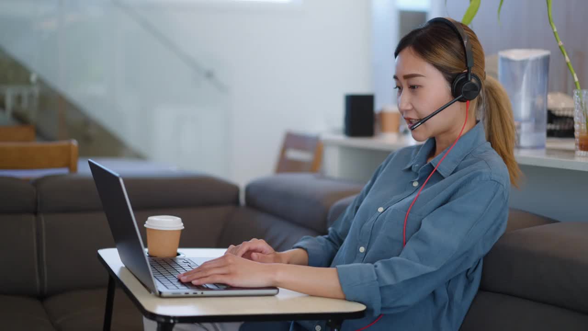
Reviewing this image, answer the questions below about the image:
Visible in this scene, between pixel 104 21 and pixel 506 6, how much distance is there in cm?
324

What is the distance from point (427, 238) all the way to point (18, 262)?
1443mm

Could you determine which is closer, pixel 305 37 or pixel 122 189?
pixel 122 189

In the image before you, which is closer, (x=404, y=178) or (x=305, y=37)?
(x=404, y=178)

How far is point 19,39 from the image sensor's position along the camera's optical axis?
4.32 m

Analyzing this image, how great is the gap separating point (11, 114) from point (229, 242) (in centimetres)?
276

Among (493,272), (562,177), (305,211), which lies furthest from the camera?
(305,211)

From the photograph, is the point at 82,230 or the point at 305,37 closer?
the point at 82,230

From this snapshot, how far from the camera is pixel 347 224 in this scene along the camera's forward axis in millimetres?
1520

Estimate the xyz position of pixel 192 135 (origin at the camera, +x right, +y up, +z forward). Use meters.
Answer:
(-0.74, 0.22, 4.70)

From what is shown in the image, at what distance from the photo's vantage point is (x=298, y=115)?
5.40 m

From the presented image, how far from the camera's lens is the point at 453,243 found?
1.14 m

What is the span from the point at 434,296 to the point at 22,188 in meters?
1.44

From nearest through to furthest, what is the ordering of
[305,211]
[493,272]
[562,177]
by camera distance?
[493,272]
[562,177]
[305,211]

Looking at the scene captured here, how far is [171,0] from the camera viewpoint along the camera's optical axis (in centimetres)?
483

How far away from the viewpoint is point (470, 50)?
1283 mm

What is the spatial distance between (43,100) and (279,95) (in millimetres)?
1852

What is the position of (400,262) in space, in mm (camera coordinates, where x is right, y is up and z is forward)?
(190, -172, 1142)

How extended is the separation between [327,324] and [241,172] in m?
4.15

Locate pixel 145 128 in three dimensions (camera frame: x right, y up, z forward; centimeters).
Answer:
(-107, 26, 464)

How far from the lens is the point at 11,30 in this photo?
169 inches

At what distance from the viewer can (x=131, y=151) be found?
4617 millimetres

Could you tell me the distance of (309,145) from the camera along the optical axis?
382cm
